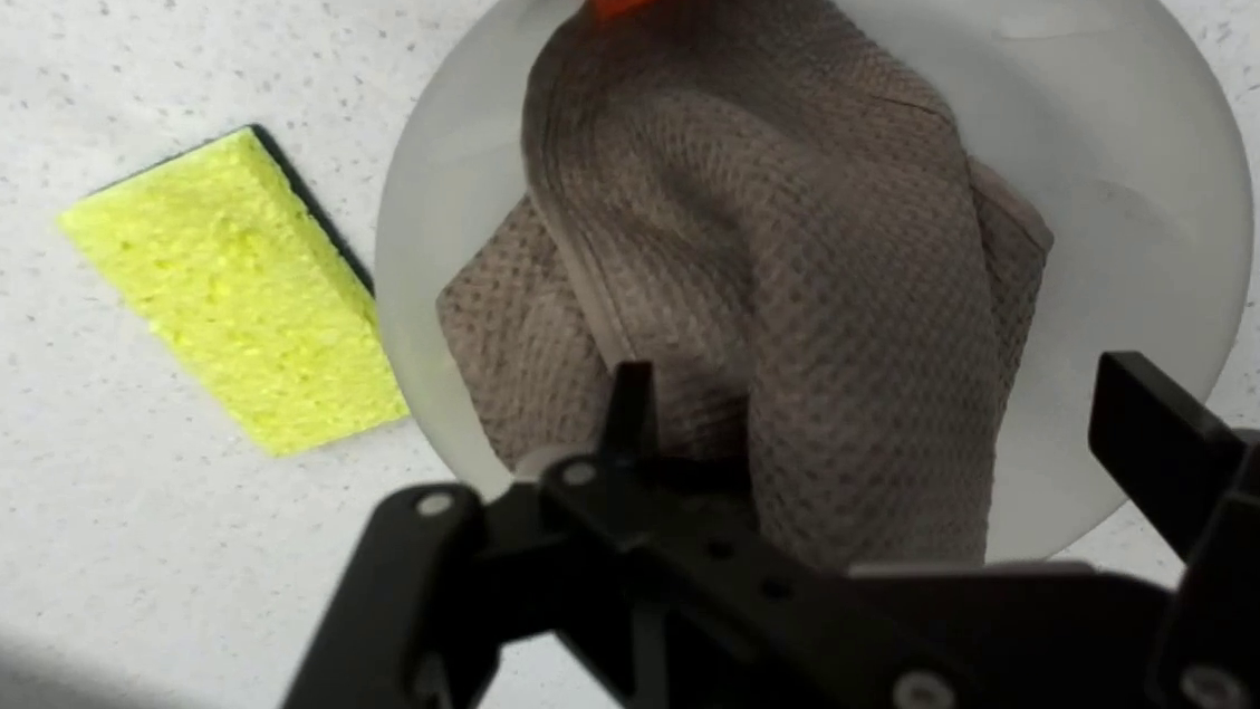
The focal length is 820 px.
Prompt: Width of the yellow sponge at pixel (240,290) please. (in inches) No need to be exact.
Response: 3in

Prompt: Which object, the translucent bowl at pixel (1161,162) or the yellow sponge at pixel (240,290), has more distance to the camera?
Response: The yellow sponge

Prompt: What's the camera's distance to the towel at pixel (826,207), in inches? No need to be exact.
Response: 7in

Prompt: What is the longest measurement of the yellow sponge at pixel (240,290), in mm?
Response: 109mm

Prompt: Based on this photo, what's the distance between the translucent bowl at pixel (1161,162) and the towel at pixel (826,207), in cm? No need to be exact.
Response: 7cm

